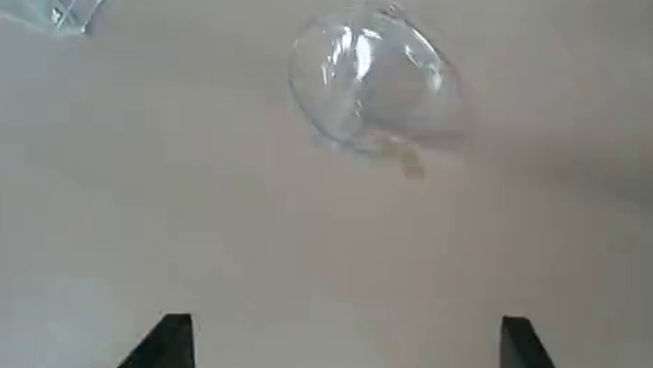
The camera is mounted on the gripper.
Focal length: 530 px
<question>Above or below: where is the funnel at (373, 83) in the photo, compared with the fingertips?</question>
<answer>above</answer>
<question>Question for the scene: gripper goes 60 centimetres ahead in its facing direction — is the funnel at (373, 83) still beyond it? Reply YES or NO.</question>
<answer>NO</answer>
